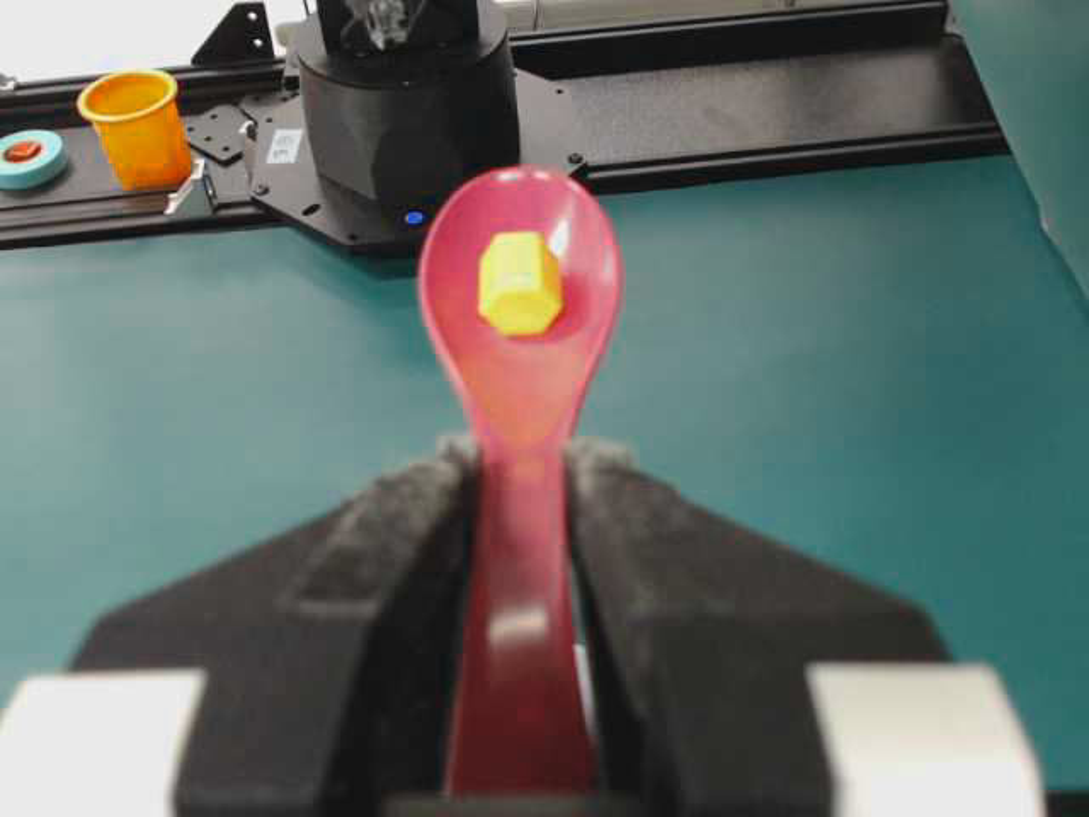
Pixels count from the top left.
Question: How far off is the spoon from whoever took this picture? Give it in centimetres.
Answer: Roughly 17.3 centimeters.

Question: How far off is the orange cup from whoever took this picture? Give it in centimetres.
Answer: Roughly 62.8 centimeters.

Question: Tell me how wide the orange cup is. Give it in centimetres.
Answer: Roughly 4.8 centimeters.

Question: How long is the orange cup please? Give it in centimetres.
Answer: Roughly 7.2 centimeters.

